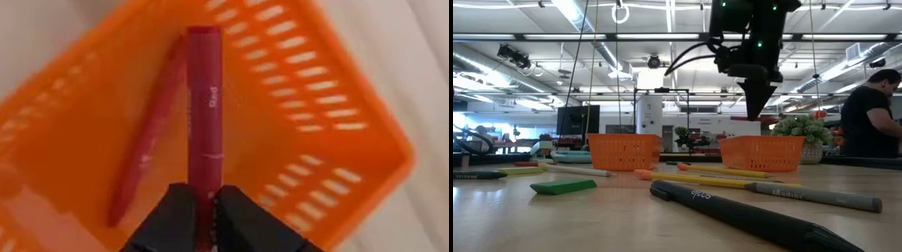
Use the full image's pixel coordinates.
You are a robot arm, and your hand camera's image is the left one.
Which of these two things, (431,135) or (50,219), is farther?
(431,135)

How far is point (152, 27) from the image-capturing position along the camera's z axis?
7.54 inches

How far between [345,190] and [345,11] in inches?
3.73

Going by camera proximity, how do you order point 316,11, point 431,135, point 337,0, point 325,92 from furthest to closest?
point 431,135
point 337,0
point 325,92
point 316,11

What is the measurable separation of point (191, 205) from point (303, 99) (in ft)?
0.375

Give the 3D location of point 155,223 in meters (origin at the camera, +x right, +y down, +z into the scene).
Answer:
(-0.013, 0.018, 0.082)

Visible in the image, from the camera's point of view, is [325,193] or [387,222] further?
[387,222]

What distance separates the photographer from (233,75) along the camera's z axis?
20.9cm

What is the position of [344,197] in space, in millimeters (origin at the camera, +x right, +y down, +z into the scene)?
(46, 28, 183)

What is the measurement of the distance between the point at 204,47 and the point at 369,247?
7.24 inches

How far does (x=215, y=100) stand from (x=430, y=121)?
0.187m

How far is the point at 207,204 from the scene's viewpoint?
102 millimetres

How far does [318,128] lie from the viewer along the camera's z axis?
0.670ft

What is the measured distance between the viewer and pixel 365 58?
0.237 metres

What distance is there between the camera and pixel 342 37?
0.232m

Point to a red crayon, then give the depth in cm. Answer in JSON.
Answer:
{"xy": [205, 111], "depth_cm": 10.0}

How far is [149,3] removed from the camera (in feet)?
0.459

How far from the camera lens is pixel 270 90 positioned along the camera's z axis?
21.0cm
